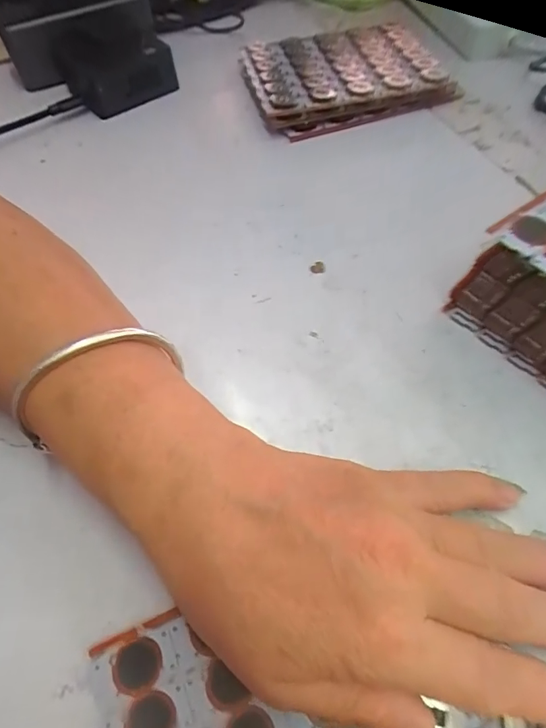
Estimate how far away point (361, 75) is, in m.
0.348
